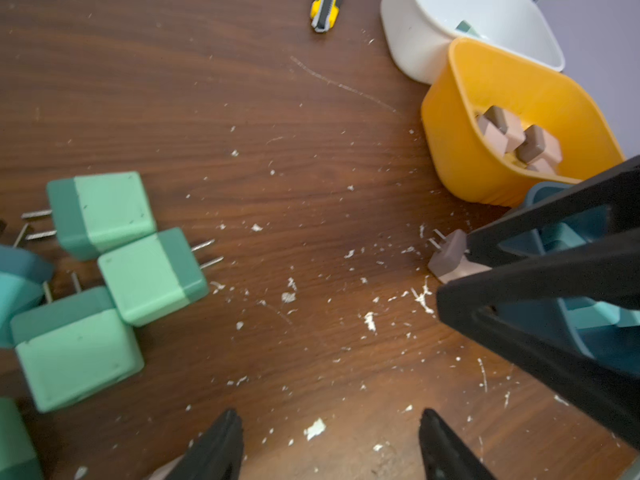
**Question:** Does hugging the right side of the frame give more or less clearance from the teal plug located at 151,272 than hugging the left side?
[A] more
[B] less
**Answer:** [A] more

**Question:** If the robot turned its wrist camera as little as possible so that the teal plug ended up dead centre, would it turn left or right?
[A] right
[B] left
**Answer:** [B] left

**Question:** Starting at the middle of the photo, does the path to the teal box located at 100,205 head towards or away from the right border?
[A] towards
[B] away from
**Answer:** [B] away from

